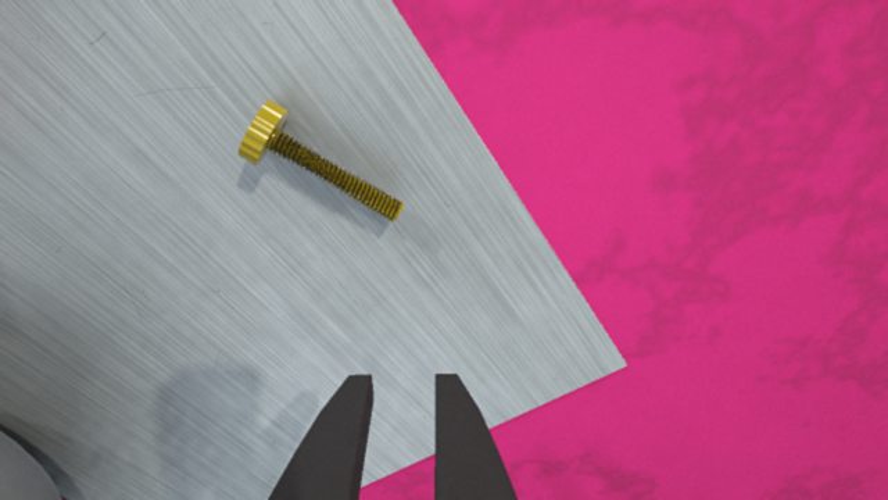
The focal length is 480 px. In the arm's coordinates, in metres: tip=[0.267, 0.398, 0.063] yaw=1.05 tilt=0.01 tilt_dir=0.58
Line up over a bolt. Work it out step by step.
Bolt: pixel (286, 146)
Going straight down, the gripper lands at: (413, 262)
Offset right in the image ≈ -0.036 m
Offset up in the image ≈ 0.050 m
Image right, in the arm's axes = (cos(yaw), sin(yaw)) = (cos(1.05), sin(1.05)) = (0.498, 0.867)
Image up, in the arm's axes = (-sin(yaw), cos(yaw)) = (-0.867, 0.498)
Move = offset right * image right + offset up * image up = -0.036 * (0.498, 0.867) + 0.050 * (-0.867, 0.498) = (-0.061, -0.006) m
New position = tip + move = (0.267, 0.398) + (-0.061, -0.006) = (0.206, 0.392) m
Length of the move = sqrt((-0.061)^2 + (-0.006)^2) = 0.061 m
Already lined up (within 0.02 m)? 0.061 >= 0.02, so no
